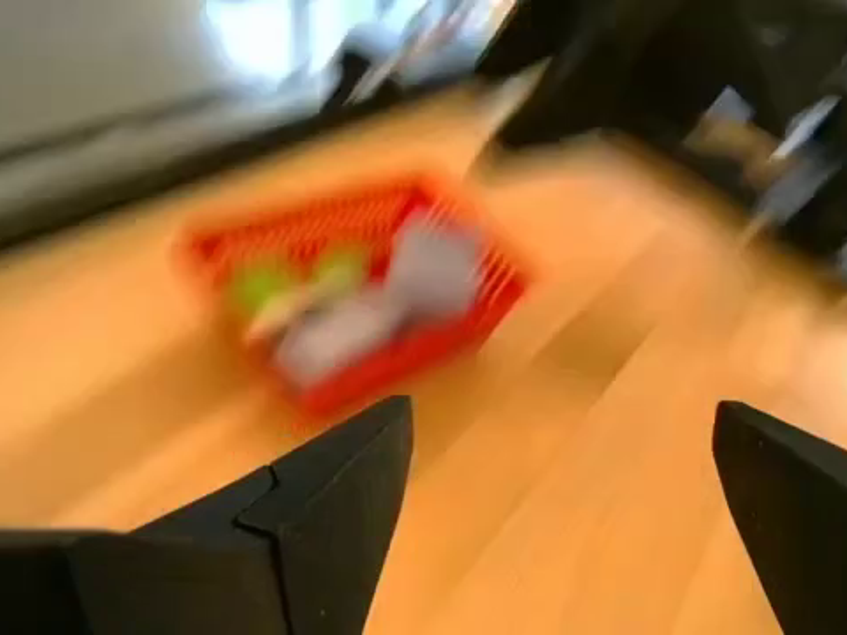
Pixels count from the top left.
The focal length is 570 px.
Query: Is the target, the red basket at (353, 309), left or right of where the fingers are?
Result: left
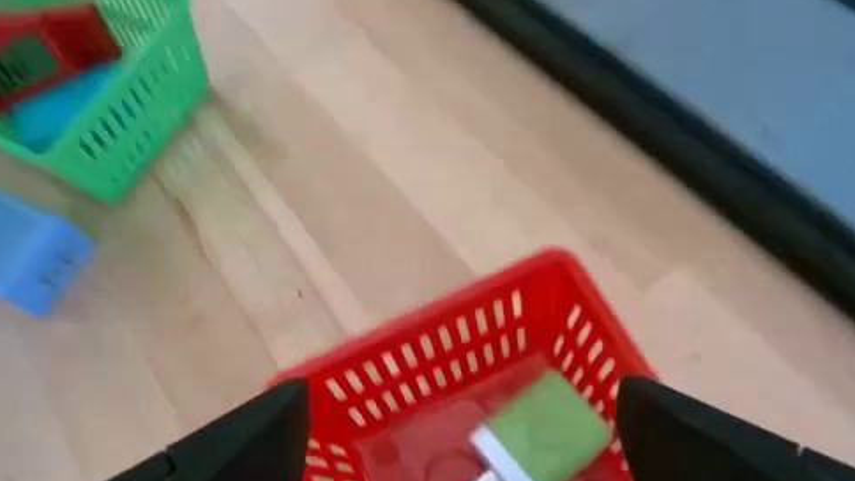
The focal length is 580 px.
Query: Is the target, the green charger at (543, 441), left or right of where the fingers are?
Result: right
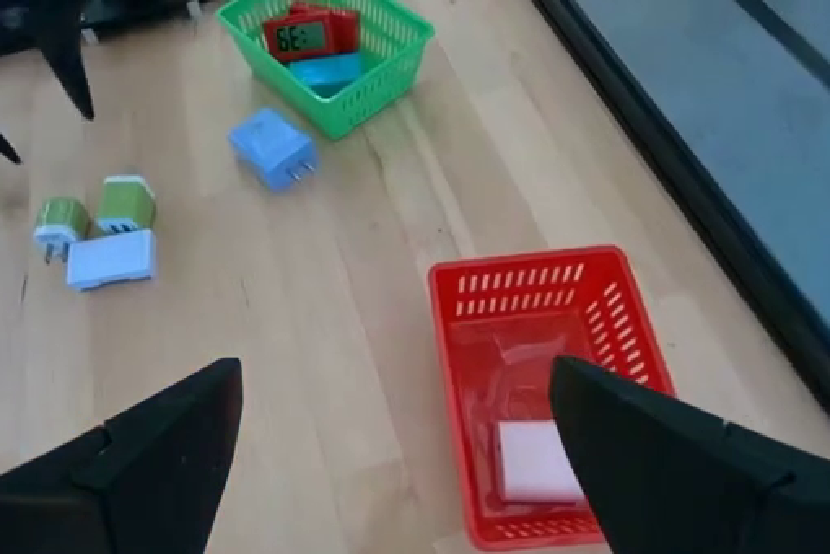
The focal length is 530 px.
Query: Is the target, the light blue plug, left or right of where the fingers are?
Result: left
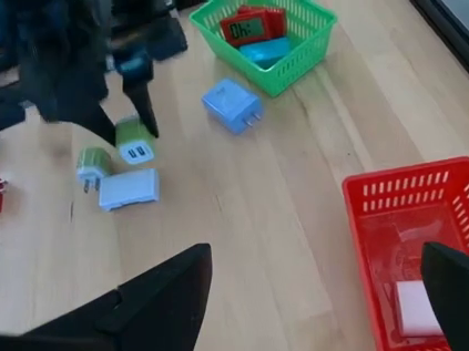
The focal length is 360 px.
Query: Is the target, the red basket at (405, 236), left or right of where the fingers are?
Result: right
